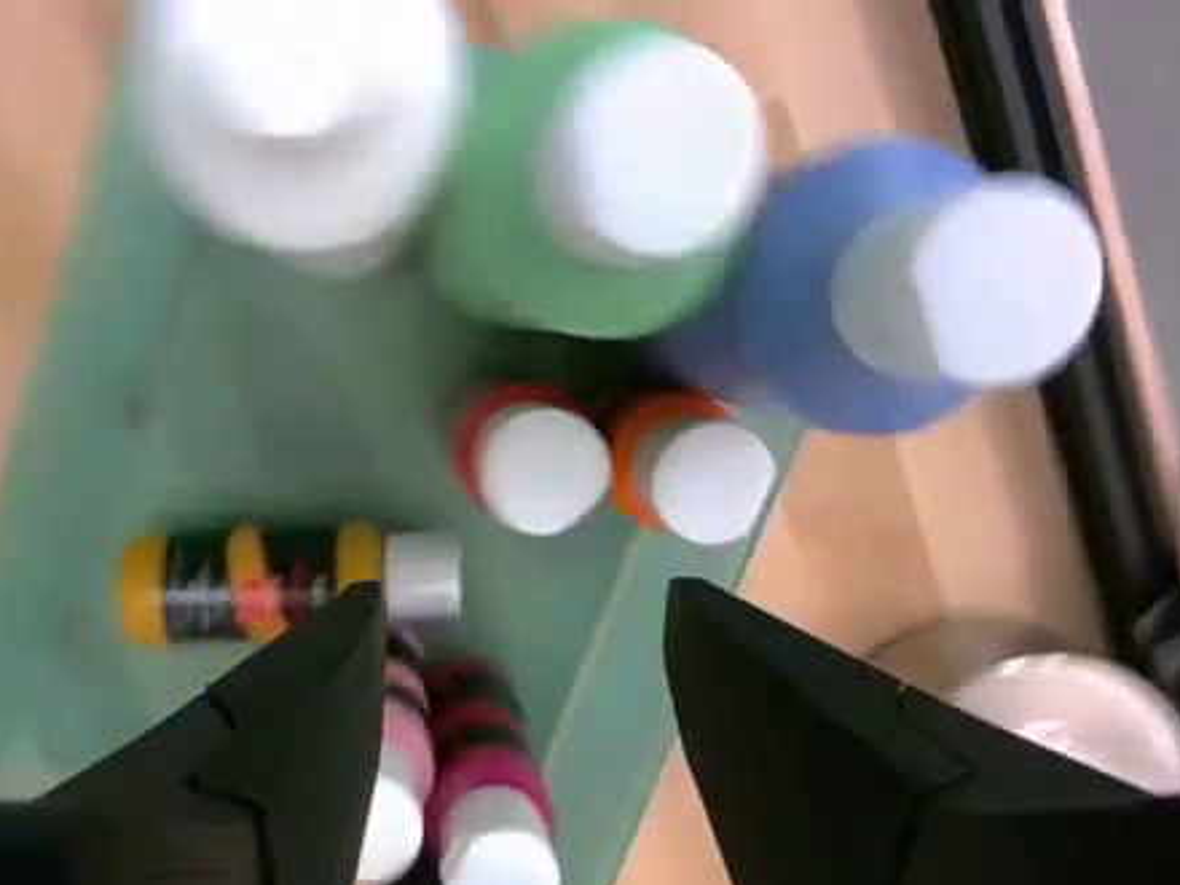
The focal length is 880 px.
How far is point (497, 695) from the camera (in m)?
0.26
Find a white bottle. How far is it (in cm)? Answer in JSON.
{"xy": [296, 92], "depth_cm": 10.6}
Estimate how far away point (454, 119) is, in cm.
13.5
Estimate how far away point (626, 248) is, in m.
0.12
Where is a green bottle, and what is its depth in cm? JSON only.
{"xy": [607, 183], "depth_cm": 11.2}
